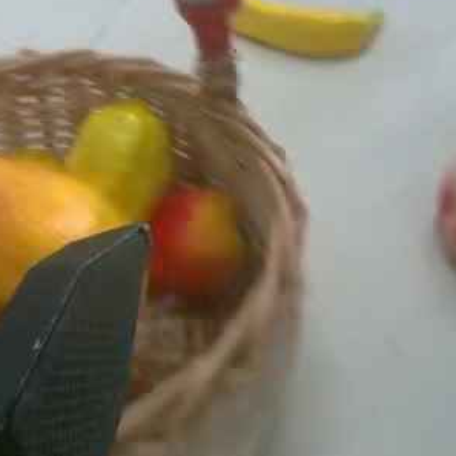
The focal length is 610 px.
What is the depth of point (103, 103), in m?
0.290
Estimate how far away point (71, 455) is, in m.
0.067
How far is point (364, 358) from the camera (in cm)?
29.2
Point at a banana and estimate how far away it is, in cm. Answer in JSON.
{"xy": [318, 34], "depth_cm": 46.4}
